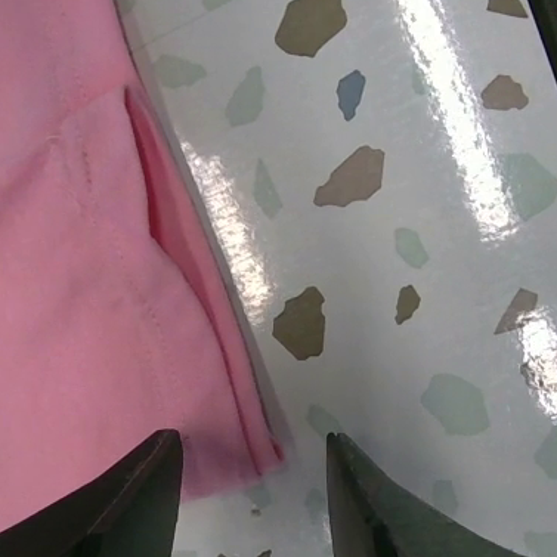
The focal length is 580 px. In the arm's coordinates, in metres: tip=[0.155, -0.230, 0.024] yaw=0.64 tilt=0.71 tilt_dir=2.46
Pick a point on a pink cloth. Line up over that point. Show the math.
Pink cloth: at (3, 328)
Going straight down, the gripper lands at: (264, 429)
Gap right in the picture ≈ -0.082 m
Gap up in the picture ≈ 0.026 m
Picture right, in the arm's axes = (cos(yaw), sin(yaw)) = (cos(0.64), sin(0.64)) = (0.802, 0.597)
Picture up, in the arm's axes = (-sin(yaw), cos(yaw)) = (-0.597, 0.802)
Move = gap right * picture right + gap up * picture up = -0.082 * (0.802, 0.597) + 0.026 * (-0.597, 0.802) = (-0.081, -0.028) m
Goal = tip + move = (0.155, -0.230) + (-0.081, -0.028) = (0.074, -0.258) m
Length of the move = sqrt((-0.081)^2 + (-0.028)^2) = 0.086 m
Lined up before the move (within 0.02 m)? 0.086 >= 0.02, so no
